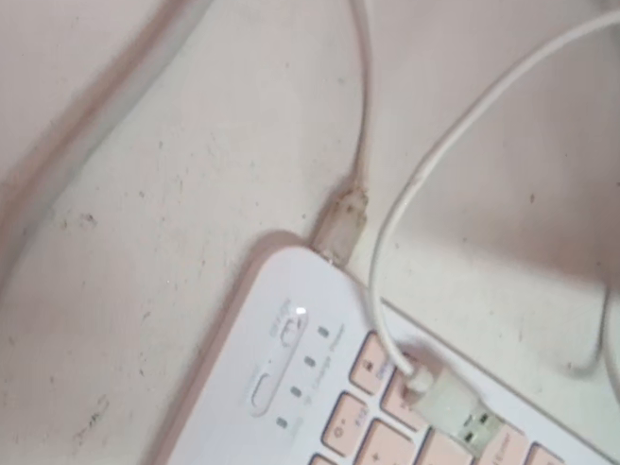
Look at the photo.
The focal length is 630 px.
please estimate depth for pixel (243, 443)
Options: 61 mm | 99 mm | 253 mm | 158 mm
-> 158 mm
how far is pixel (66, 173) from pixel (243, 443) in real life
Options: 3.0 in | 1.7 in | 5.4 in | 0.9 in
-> 3.0 in
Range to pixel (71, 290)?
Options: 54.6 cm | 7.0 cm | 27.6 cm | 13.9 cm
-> 13.9 cm
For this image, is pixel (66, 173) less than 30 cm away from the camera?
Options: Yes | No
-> Yes
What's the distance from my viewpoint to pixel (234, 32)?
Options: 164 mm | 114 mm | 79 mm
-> 164 mm
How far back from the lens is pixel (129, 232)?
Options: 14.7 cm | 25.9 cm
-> 14.7 cm
